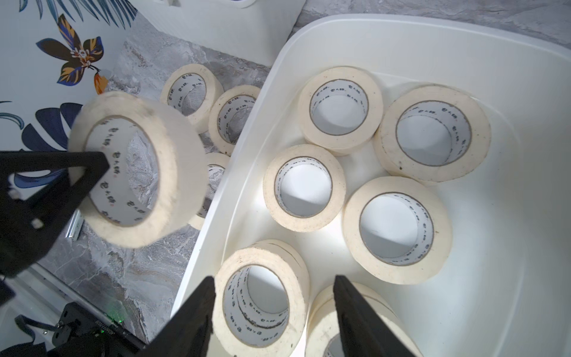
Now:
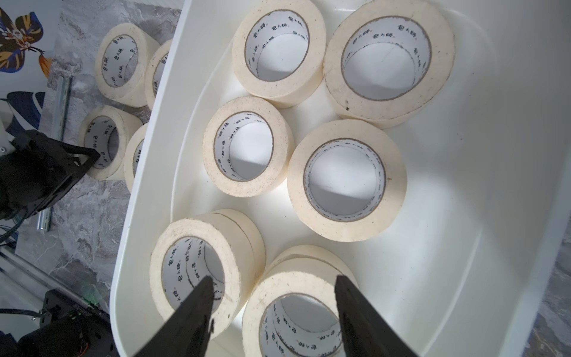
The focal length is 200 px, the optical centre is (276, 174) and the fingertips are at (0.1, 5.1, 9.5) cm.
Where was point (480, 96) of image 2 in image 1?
[508, 172]
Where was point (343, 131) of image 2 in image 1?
[396, 186]
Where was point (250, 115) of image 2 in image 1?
[309, 160]
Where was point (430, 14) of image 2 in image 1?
[470, 105]
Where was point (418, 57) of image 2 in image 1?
[457, 134]
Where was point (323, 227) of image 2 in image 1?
[376, 268]
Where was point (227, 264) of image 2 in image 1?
[292, 294]
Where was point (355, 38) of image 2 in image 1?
[406, 112]
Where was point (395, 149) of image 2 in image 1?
[442, 207]
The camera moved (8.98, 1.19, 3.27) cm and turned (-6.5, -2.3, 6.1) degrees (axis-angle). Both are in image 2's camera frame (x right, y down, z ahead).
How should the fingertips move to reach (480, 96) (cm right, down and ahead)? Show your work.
In image 1: (508, 172)
Lens distortion: small
Without the rotation = (508, 172) rotated by (6.5, 2.3, -6.1) degrees = (529, 122)
Shift in x = 529 - 480 = 49 px
Pixels from centre = 529 - 276 = 253 px
Depth = (focal length * move right - pixels from centre * move ahead) / shift = (200 * 8.98 - 253 * 3.27) / 49 = (1796 - 827.31) / 49 = 968.69 / 49 = 19.8 cm
Right of the camera ≈ 20.3 cm
Down from the camera ≈ -7.2 cm
From the fingertips = (right, down, depth) - fingertips = (20.3, -7.2, 19.8) - (0.1, 5.1, 9.5) = (20.2, -12.3, 10.3) cm
Between the fingers? no
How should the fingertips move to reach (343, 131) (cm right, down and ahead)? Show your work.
In image 1: (396, 186)
Lens distortion: small
Without the rotation = (396, 186) rotated by (6.5, 2.3, -6.1) degrees = (407, 150)
Shift in x = 407 - 343 = 64 px
Pixels from centre = 407 - 276 = 131 px
Depth = (focal length * move right - pixels from centre * move ahead) / shift = (200 * 8.98 - 131 * 3.27) / 64 = (1796 - 428.37) / 64 = 1367.63 / 64 = 21.4 cm
Right of the camera ≈ 7.2 cm
Down from the camera ≈ -4.4 cm
From the fingertips = (right, down, depth) - fingertips = (7.2, -4.4, 21.4) - (0.1, 5.1, 9.5) = (7.1, -9.5, 11.9) cm
Between the fingers? no
